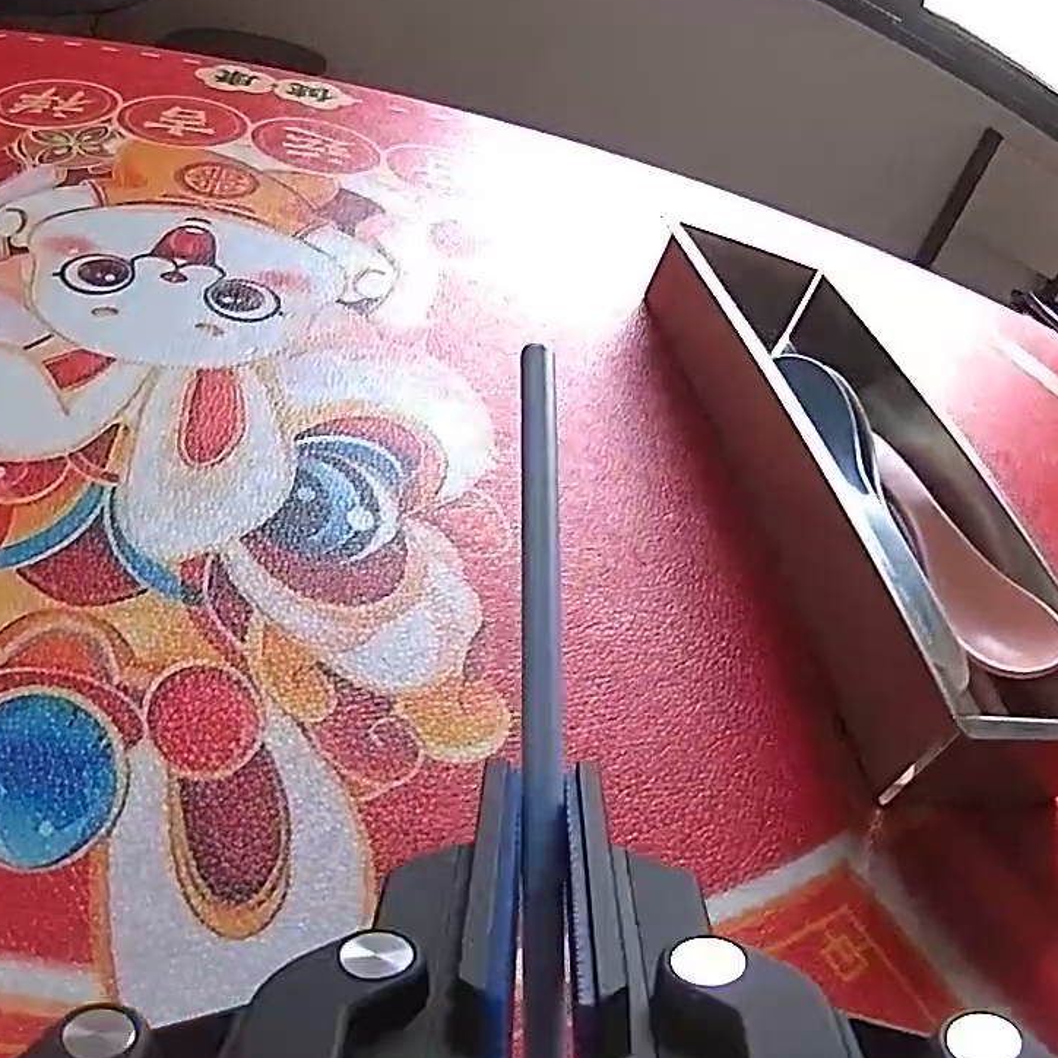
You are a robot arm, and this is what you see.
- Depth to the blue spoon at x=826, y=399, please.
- 12.8 inches
